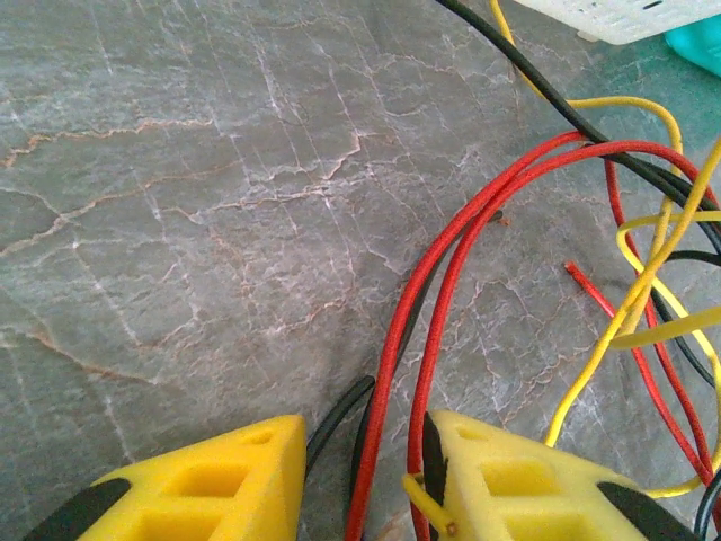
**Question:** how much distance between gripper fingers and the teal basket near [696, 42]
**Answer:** 0.313 m

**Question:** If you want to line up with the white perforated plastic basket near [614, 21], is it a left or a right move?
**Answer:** right

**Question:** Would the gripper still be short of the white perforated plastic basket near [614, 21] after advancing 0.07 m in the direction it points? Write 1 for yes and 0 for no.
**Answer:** 1

